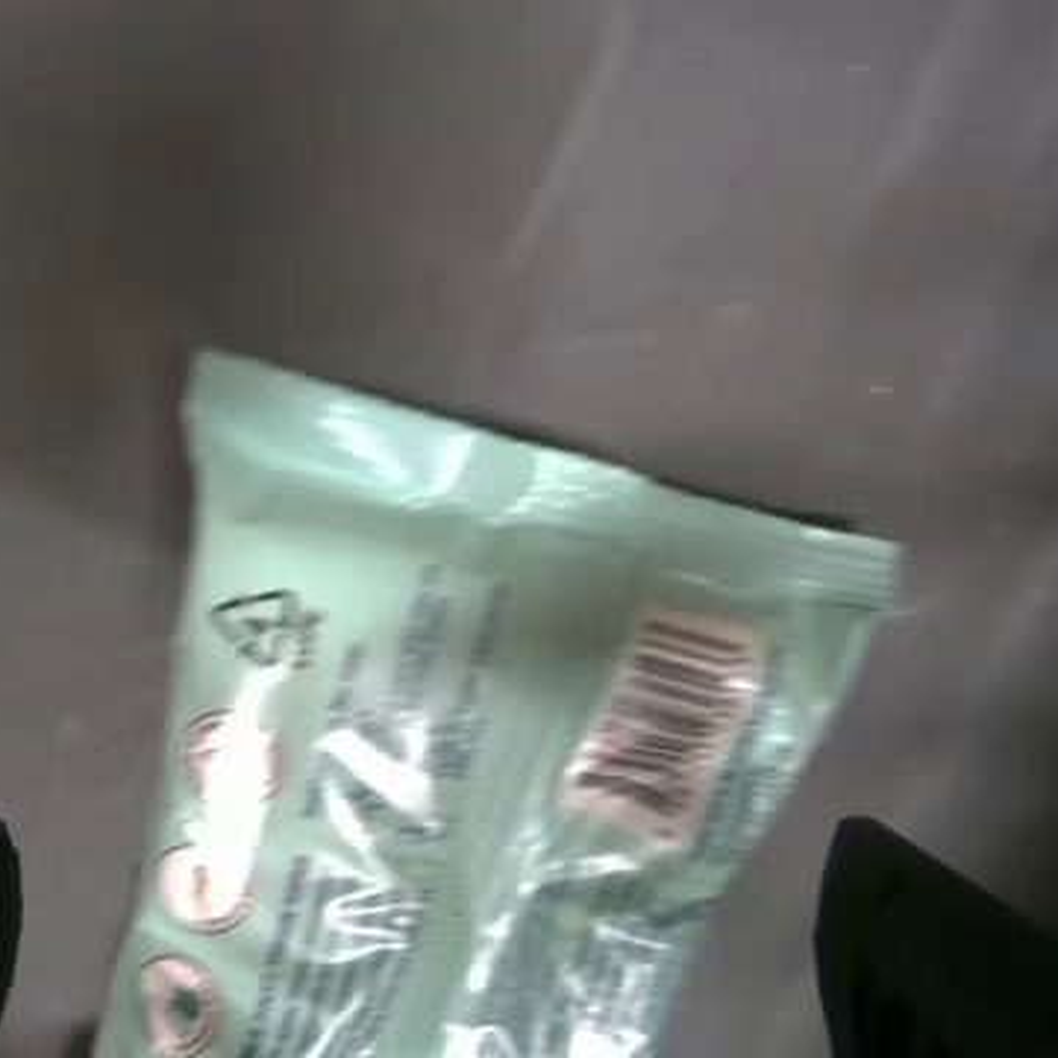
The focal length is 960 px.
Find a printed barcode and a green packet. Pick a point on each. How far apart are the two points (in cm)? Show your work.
Printed barcode: at (683, 689), depth ≈ 12.3 cm
Green packet: at (521, 650), depth ≈ 12.5 cm
Difference across the image ≈ 2.1 cm
Depth difference = 12.5 - 12.3 = 0.2 cm
Straight-line distance = √(difference across the image² + depth difference²) = √(2.1² + 0.2²) = 2.1 cm
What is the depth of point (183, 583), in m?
0.131
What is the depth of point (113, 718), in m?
0.136
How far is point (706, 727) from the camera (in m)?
0.124
